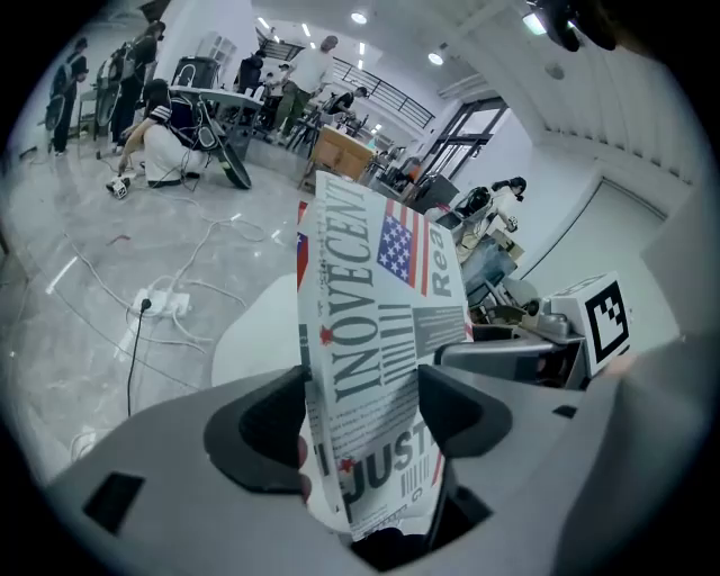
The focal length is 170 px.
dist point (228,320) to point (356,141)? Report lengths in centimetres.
190.0 cm
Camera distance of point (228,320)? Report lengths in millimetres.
531 mm
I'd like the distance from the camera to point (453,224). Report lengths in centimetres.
160.9 cm
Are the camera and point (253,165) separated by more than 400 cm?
No
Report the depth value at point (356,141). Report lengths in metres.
1.436 m
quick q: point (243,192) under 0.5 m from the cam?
No
